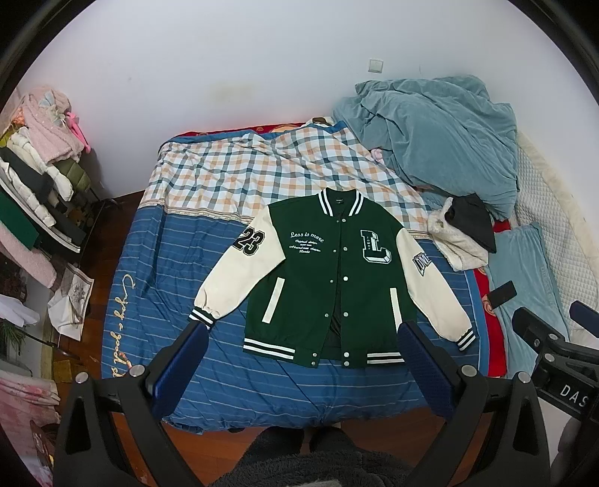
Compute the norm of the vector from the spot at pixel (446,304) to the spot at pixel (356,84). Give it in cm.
123.7 cm
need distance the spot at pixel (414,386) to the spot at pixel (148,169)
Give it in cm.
203.3 cm
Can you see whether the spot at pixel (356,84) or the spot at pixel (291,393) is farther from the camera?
the spot at pixel (356,84)
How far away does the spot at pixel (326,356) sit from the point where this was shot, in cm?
65.5 cm
